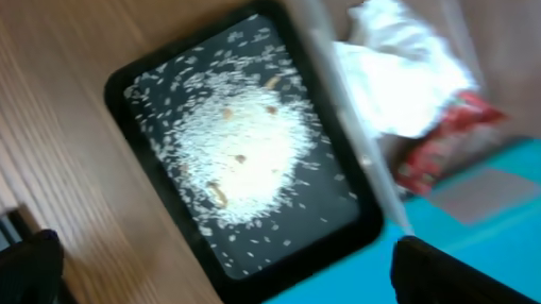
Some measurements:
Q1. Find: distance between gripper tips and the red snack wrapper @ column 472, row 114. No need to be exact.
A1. ~0.38 metres

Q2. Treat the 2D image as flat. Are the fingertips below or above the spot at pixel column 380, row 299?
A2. above

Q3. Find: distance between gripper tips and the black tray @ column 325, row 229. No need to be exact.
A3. ~0.32 metres

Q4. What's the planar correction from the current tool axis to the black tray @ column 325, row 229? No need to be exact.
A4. right: 0.11 metres, then down: 0.20 metres

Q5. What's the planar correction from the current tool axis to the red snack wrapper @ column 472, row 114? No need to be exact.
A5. right: 0.26 metres, then down: 0.08 metres

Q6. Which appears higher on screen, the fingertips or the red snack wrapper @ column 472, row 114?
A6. the red snack wrapper @ column 472, row 114

